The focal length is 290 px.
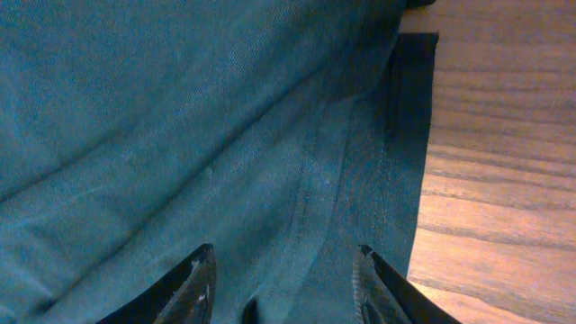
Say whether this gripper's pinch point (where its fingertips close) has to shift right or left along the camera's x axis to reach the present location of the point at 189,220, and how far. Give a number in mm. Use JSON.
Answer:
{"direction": "left", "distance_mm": 55}

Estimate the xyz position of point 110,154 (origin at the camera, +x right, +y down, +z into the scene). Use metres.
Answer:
(-0.100, -0.004, 0.166)

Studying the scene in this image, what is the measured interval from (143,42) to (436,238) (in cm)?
17.5

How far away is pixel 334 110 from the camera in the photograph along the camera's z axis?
136 mm

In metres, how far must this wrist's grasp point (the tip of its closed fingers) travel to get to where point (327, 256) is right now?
0.066

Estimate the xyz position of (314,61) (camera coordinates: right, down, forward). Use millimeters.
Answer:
(13, -45, 133)

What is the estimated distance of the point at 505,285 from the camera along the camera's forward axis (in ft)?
0.454

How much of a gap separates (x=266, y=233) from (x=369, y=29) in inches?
4.40

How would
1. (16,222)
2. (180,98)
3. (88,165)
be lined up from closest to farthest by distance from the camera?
(180,98) < (88,165) < (16,222)

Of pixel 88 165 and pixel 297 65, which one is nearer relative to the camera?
pixel 297 65

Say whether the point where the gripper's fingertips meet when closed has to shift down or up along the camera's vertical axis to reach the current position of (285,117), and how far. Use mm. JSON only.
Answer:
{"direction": "up", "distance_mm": 56}

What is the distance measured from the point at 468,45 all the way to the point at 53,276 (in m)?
0.284

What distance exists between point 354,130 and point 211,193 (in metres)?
0.083

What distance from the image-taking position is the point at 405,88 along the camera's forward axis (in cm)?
12.8

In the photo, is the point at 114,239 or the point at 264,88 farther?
the point at 114,239

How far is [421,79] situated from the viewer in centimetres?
12.6

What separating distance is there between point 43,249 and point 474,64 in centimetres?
27.5

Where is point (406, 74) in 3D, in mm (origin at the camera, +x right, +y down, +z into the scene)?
(53, -38, 126)

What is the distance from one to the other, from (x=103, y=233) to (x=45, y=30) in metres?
0.120

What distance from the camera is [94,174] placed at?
172 mm

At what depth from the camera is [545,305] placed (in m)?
0.136

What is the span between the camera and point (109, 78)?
0.513 feet

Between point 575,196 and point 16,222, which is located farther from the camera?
point 16,222

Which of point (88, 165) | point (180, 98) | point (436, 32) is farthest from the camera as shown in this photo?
point (88, 165)

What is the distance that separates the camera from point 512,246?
0.438 feet

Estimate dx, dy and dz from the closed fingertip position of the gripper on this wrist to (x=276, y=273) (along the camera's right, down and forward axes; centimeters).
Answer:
(-0.5, 2.8, 6.9)

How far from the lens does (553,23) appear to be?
11.3 centimetres
